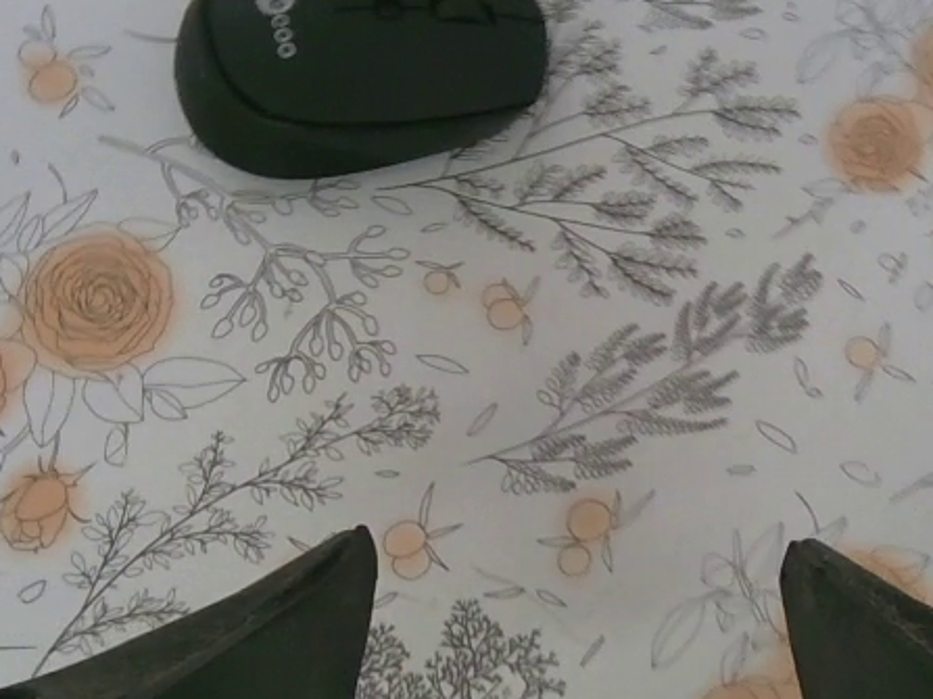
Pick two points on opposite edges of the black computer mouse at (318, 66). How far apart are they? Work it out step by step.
Physical size: about 9.6 cm
Edge pixels: (174, 66), (545, 66)
Size in the image = 545 - 174 = 371 px
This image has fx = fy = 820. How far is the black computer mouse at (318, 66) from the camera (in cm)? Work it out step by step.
Distance = focal length * physical size / size in the image = 820 * 9.6 / 371 = 21.2 cm
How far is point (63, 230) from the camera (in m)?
0.218
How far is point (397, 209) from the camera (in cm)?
22.6
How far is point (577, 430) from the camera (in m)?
0.219
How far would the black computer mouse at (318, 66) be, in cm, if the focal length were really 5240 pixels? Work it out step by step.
Distance = focal length * physical size / size in the image = 5240 * 9.6 / 371 = 135.6 cm
